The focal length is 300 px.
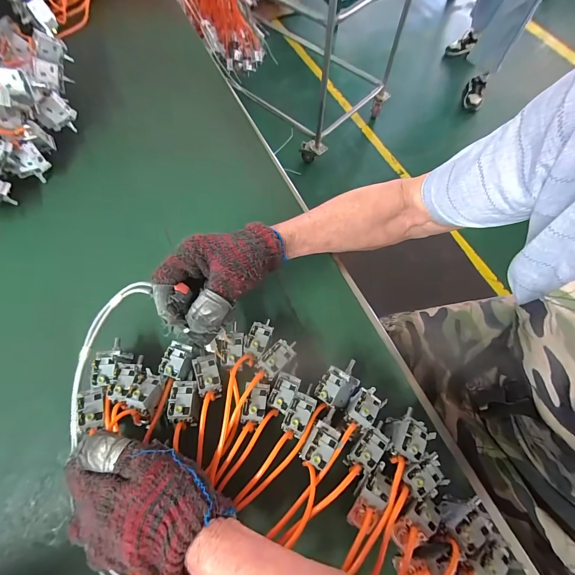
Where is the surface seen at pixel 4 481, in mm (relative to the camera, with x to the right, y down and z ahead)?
(-301, 207, 316)

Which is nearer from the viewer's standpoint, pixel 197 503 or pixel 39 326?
pixel 197 503

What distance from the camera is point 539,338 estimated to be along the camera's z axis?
272 millimetres

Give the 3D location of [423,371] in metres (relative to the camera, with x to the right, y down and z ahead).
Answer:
(0.196, 0.121, 0.429)

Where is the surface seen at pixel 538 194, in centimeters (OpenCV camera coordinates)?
(20.4, -7.6, 24.2)

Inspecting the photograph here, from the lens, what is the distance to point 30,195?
0.45m

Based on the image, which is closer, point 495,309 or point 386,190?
point 386,190

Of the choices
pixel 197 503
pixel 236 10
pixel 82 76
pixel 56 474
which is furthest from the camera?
pixel 236 10

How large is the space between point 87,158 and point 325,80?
1.41m

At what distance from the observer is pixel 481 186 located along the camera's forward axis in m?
0.28

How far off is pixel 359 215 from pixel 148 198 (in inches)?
15.03

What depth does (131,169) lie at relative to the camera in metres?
0.53

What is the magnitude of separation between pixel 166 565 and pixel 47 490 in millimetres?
195

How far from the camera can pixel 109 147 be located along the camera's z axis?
1.728ft

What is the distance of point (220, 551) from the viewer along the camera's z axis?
0.710ft

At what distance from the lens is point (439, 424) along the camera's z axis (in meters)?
0.35

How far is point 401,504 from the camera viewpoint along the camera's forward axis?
267 mm

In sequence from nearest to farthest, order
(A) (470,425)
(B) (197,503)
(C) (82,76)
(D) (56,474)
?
(B) (197,503)
(D) (56,474)
(A) (470,425)
(C) (82,76)

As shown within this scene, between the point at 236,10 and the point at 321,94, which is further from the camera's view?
the point at 321,94

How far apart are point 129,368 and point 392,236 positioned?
0.35 meters

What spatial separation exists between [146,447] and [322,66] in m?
1.80

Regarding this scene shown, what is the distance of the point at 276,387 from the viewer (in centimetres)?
31.3

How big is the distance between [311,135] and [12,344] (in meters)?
1.35
